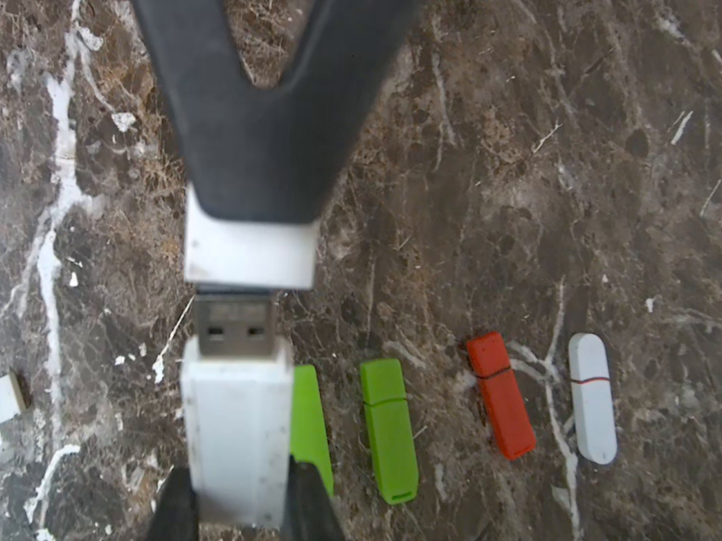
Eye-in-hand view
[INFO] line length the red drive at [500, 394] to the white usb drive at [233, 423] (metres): 0.201
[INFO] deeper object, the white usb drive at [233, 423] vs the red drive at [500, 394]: red drive
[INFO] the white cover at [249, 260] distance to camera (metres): 0.059
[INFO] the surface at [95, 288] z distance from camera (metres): 0.185
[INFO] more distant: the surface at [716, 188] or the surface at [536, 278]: surface at [716, 188]
